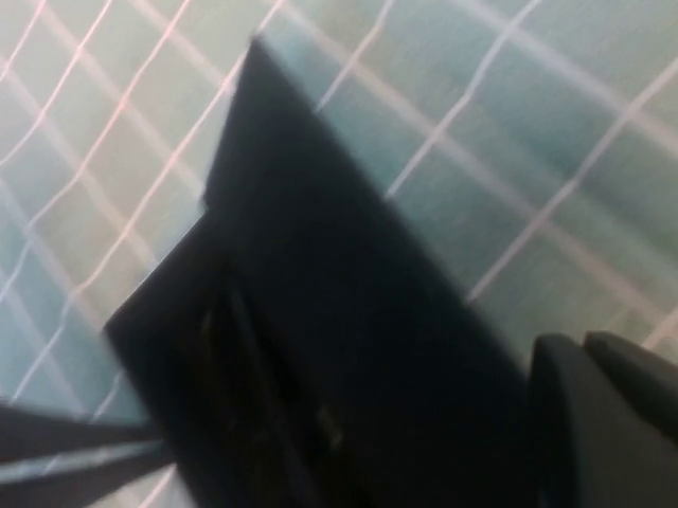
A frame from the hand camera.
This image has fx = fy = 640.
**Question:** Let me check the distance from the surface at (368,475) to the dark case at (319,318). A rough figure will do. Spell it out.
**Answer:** five centimetres

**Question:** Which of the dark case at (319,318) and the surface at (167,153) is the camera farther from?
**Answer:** the surface at (167,153)

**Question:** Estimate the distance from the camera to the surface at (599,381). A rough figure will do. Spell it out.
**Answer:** nine centimetres

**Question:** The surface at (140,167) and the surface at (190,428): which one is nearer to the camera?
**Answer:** the surface at (190,428)

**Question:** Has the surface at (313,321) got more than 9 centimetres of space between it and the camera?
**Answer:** yes

